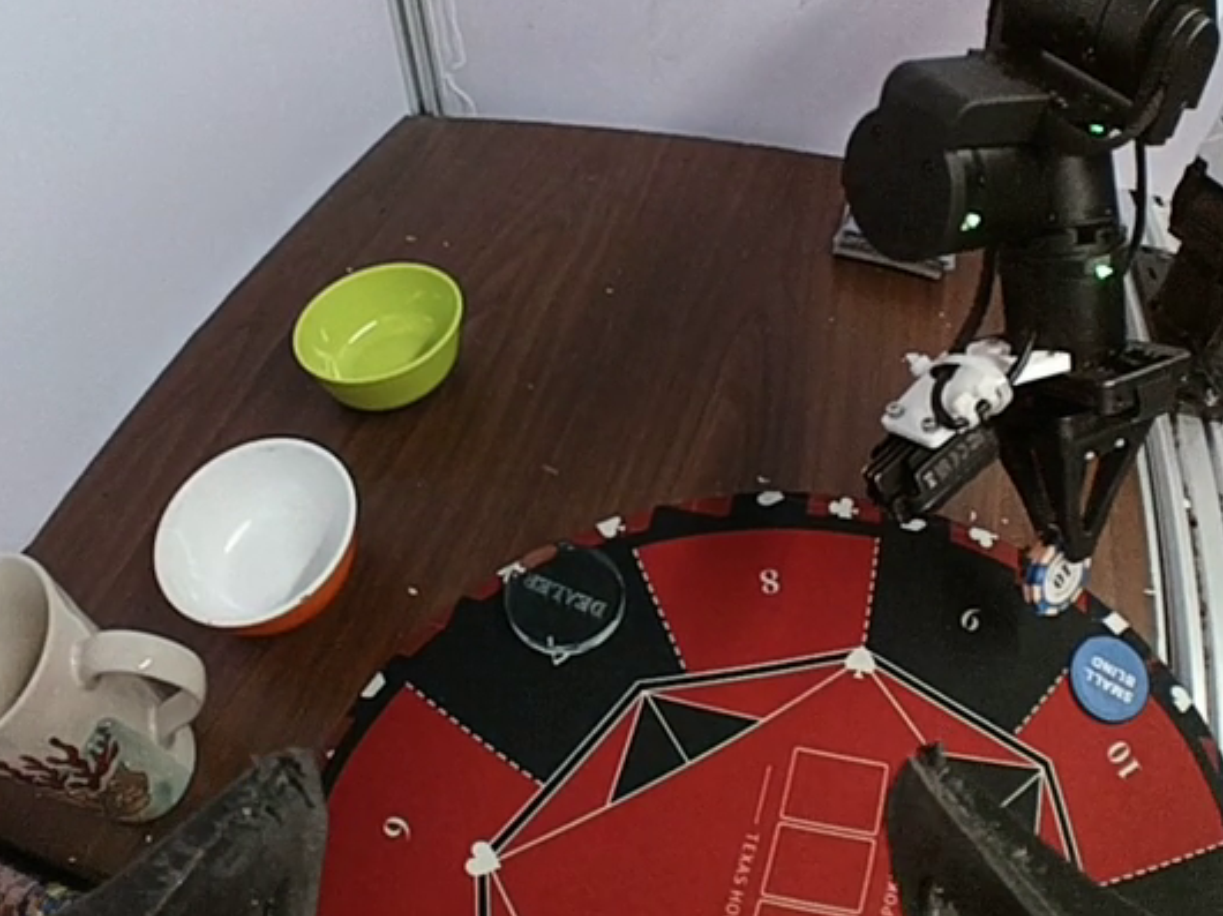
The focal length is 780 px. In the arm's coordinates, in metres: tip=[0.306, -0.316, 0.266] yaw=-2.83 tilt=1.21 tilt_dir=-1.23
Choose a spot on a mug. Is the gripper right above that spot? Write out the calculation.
Mug: pixel (33, 723)
Where the gripper would land: below the image
Gap right in the image ~ -0.231 m
Gap up in the image ~ 0.041 m
Image right, in the arm's axes = (cos(yaw), sin(yaw)) = (cos(-2.83), sin(-2.83)) = (-0.952, -0.307)
Image up, in the arm's axes = (-sin(yaw), cos(yaw)) = (0.307, -0.952)
Move = gap right * image right + gap up * image up = -0.231 * (-0.952, -0.307) + 0.041 * (0.307, -0.952) = (0.232, 0.032) m
Goal = tip + move = (0.306, -0.316) + (0.232, 0.032) = (0.538, -0.284) m
Length of the move = sqrt(0.232**2 + 0.032**2) = 0.234 m
Lined up (within 0.02 m)? 0.234 >= 0.02, so no
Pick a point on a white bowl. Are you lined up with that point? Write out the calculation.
White bowl: pixel (254, 543)
Where the gripper would land: below the image
Gap right in the image ~ -0.220 m
Gap up in the image ~ 0.198 m
Image right, in the arm's axes = (cos(yaw), sin(yaw)) = (cos(-2.83), sin(-2.83)) = (-0.952, -0.307)
Image up, in the arm's axes = (-sin(yaw), cos(yaw)) = (0.307, -0.952)
Move = gap right * image right + gap up * image up = -0.220 * (-0.952, -0.307) + 0.198 * (0.307, -0.952) = (0.270, -0.121) m
Goal = tip + move = (0.306, -0.316) + (0.270, -0.121) = (0.576, -0.437) m
Length of the move = sqrt(0.270**2 + (-0.121)**2) = 0.296 m
Lined up (within 0.02 m)? 0.296 >= 0.02, so no
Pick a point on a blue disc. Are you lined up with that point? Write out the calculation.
Blue disc: pixel (1111, 677)
Where the gripper would land: below the image
Gap right in the image ~ 0.241 m
Gap up in the image ~ 0.102 m
Image right, in the arm's axes = (cos(yaw), sin(yaw)) = (cos(-2.83), sin(-2.83)) = (-0.952, -0.307)
Image up, in the arm's axes = (-sin(yaw), cos(yaw)) = (0.307, -0.952)
Move = gap right * image right + gap up * image up = 0.241 * (-0.952, -0.307) + 0.102 * (0.307, -0.952) = (-0.198, -0.171) m
Goal = tip + move = (0.306, -0.316) + (-0.198, -0.171) = (0.108, -0.487) m
Length of the move = sqrt((-0.198)**2 + (-0.171)**2) = 0.262 m
Lined up (within 0.02 m)? 0.262 >= 0.02, so no
